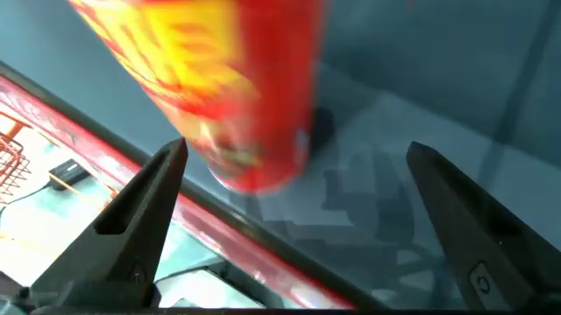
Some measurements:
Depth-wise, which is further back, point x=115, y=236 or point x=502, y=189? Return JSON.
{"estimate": "point x=502, y=189"}
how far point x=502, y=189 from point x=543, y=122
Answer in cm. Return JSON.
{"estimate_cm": 5.4}
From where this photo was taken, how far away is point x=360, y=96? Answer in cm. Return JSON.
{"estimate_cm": 19.7}
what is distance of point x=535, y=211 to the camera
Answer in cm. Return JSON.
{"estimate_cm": 16.2}
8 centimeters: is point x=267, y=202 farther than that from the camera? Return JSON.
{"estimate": true}
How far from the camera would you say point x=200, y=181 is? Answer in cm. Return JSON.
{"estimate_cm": 18.1}
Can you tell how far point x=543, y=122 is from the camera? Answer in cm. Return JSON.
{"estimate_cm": 17.8}
